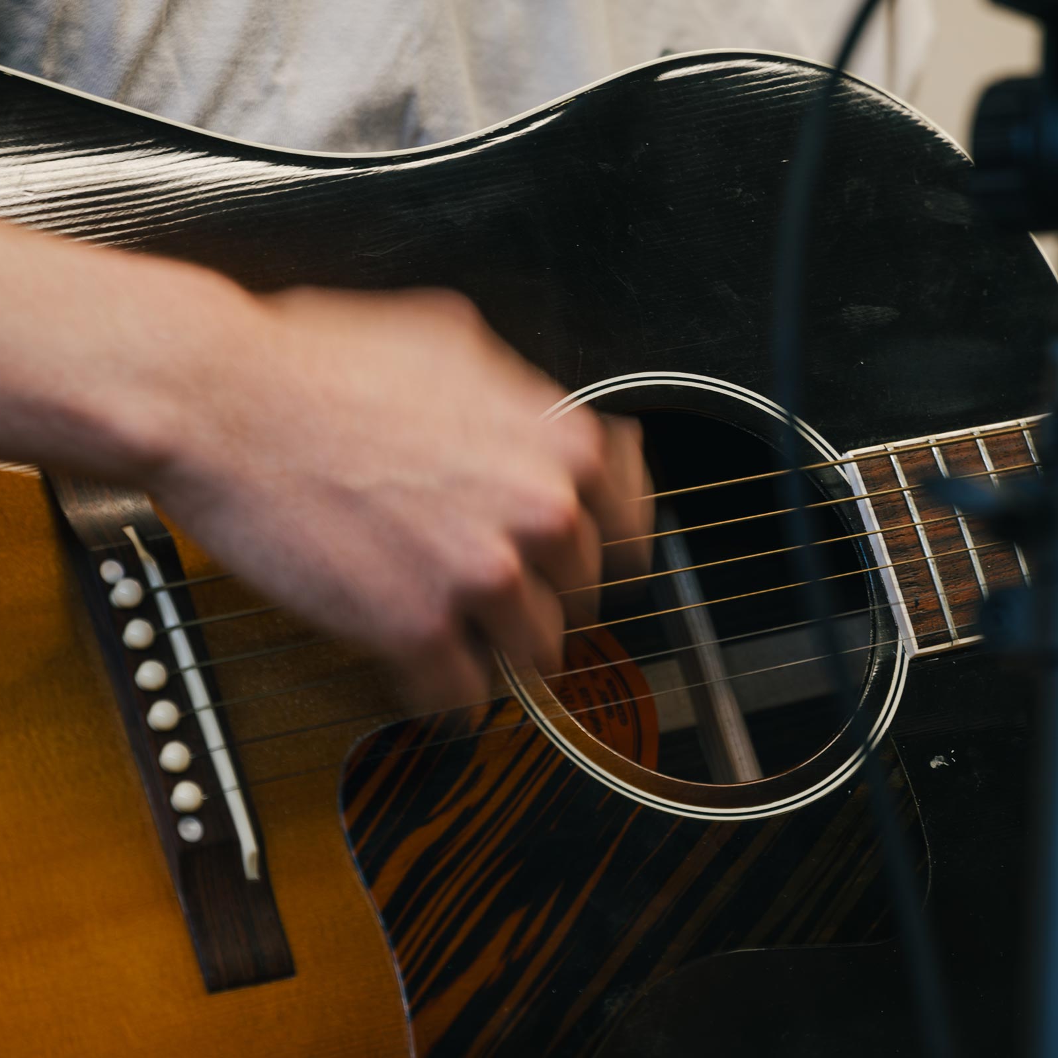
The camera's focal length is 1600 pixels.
the guitar bridge @ [174, 729] depth (from camera) = 39 cm.
depth reading for pixel [967, 754] = 42 cm.
the guitar string @ [633, 617] distance from lens = 44 cm.
distance from camera to the soundhole rosette @ [730, 623] = 46 cm.
